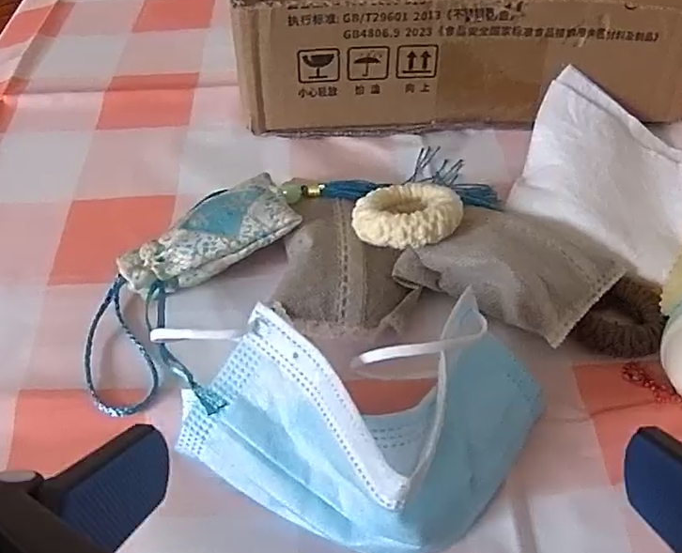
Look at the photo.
camera-to-spot at pixel 542,434 distance: 24.6 cm
proximity winner the spot at pixel 646,151 vs the spot at pixel 476,541: the spot at pixel 476,541
estimated depth of the spot at pixel 53,252: 31.3 cm
camera depth of the spot at pixel 582,94: 34.5 cm
the spot at pixel 19,449 z-depth: 24.3 cm
camera-to-spot at pixel 387,442 distance: 19.5 cm
